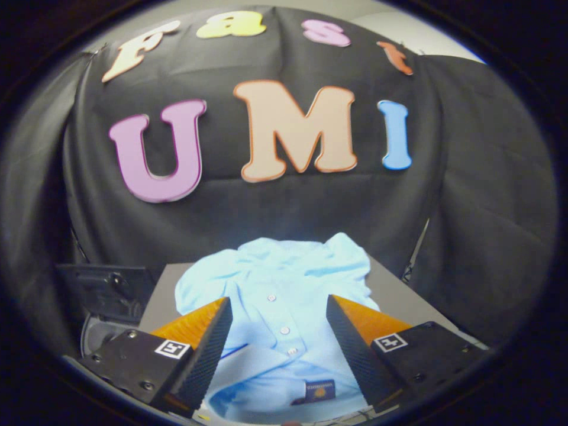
Please report the distance between the lens and point (441, 237).

Point (441, 237) sits 70.8 centimeters from the camera.

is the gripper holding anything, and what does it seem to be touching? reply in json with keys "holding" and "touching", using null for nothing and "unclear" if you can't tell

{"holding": null, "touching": "unclear"}

Distance of the grey table located at (399, 295) from the lens?

From where the picture was taken, the grey table located at (399, 295) is about 19.4 centimeters away.

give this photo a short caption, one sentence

an open gripper reaches toward a light blue shirt in front of a black curtain with colourful letters.

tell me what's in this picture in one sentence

a gripper with two dark fingers is over a light blue buttoned garment on a grey table, with colourful letters spelling "fast umi" on a black curtain behind it.

